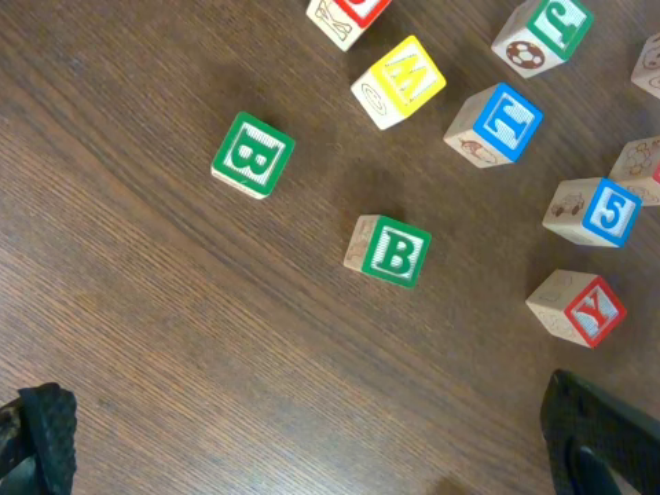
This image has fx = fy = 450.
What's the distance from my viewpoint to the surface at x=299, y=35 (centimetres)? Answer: 23.7
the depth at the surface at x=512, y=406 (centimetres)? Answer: 28.1
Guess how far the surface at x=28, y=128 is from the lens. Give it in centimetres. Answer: 20.5
